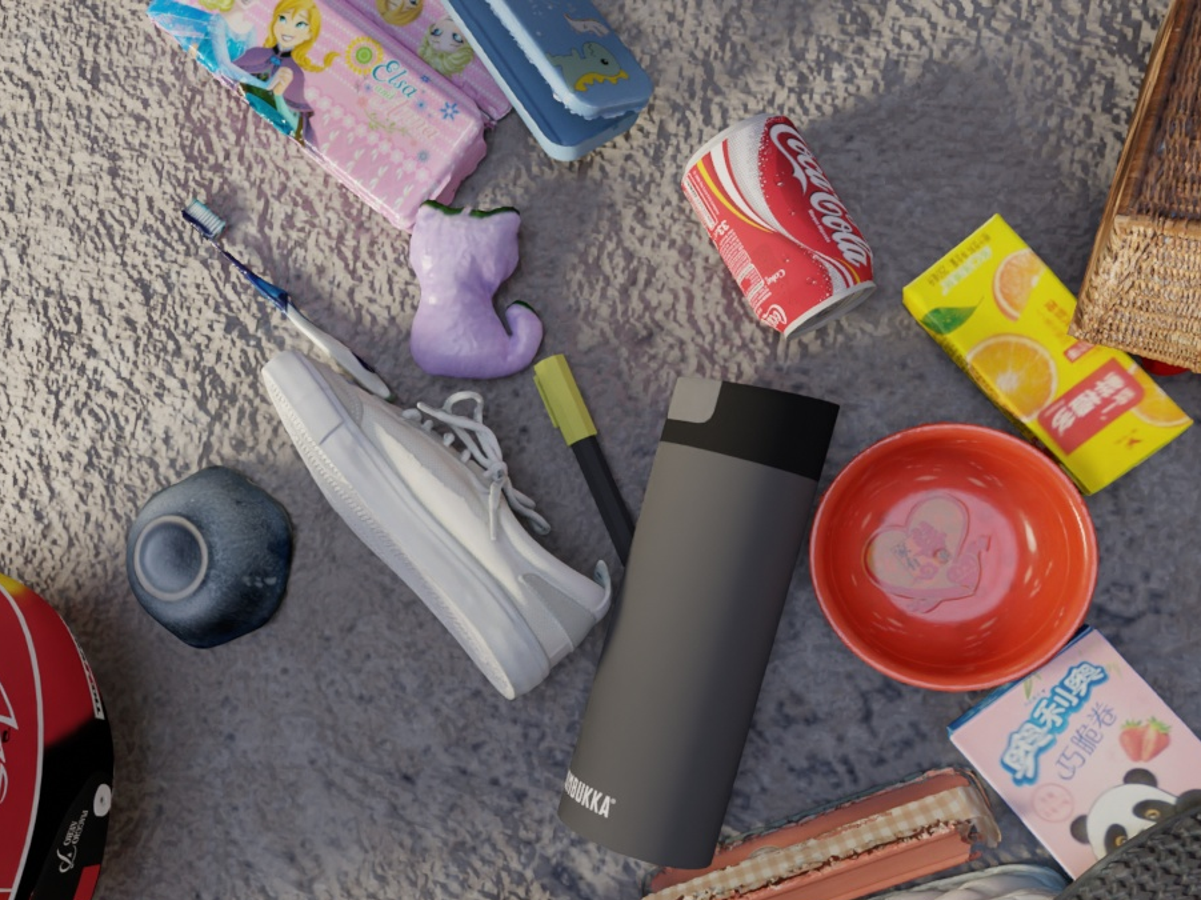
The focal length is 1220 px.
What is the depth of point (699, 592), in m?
0.586
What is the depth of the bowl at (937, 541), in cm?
61.0
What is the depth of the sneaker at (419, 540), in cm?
67.8
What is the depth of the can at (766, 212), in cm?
63.2
